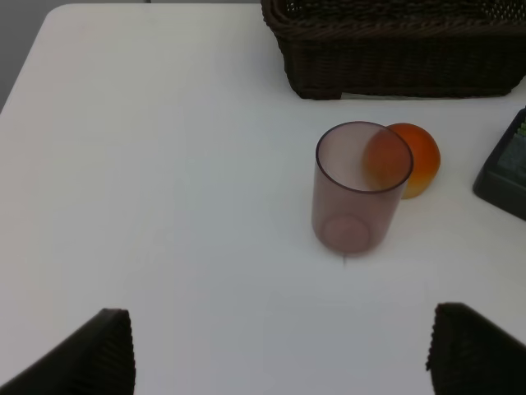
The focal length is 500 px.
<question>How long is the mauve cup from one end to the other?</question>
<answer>10.7 cm</answer>
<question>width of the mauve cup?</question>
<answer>6.4 cm</answer>
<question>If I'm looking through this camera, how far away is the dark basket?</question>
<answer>46.1 cm</answer>
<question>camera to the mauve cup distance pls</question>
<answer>40.6 cm</answer>
